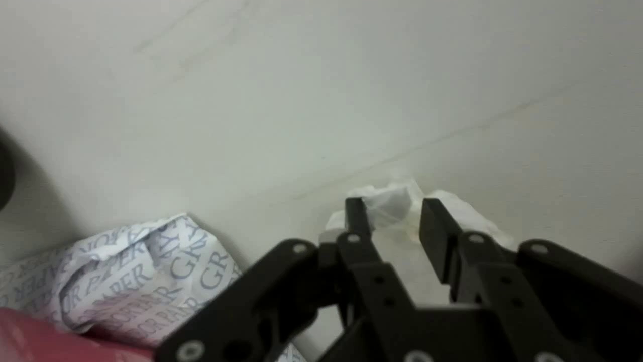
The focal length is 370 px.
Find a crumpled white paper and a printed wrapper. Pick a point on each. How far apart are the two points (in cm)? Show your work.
Crumpled white paper: at (467, 213), depth ≈ 17.5 cm
Printed wrapper: at (151, 277), depth ≈ 19.6 cm
Gap across the image ≈ 16.4 cm
Depth gap = 19.6 - 17.5 = 2.1 cm
Straight-line distance = sqrt(gap across the image^2 + depth gap^2) = sqrt(16.4^2 + 2.1^2) = 16.5 cm
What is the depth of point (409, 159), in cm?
19.3
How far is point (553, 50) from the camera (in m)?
0.156
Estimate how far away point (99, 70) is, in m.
0.178
